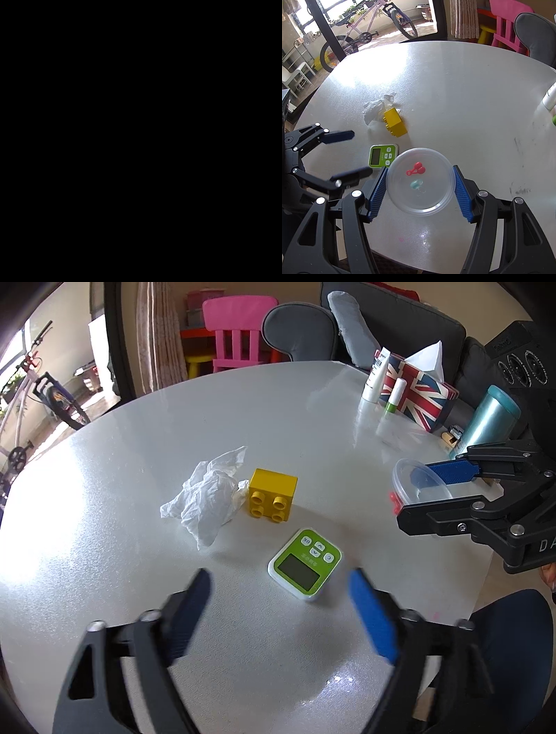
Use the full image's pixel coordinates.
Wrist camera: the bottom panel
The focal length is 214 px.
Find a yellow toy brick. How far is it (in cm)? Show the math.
Pixel: (273, 495)
Endpoints: (248, 491), (292, 501)
Apparent size = √((292 - 248)² + (501 - 491)²) = 45 px
Real size ≈ 3.1 cm
Distance = focal length × real size / apparent size = 214 × 3.1 / 45 = 14.7 cm
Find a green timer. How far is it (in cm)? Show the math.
Pixel: (305, 562)
Endpoints: (283, 546), (327, 579)
Apparent size = √((327 - 283)² + (579 - 546)²) = 55 px
Real size ≈ 3.8 cm
Distance = focal length × real size / apparent size = 214 × 3.8 / 55 = 14.8 cm
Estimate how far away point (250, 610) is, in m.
0.129
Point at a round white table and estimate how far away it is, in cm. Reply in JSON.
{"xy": [174, 421], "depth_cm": 23.6}
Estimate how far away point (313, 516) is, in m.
0.174
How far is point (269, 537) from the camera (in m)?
0.160
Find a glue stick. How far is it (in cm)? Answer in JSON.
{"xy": [395, 395], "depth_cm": 28.5}
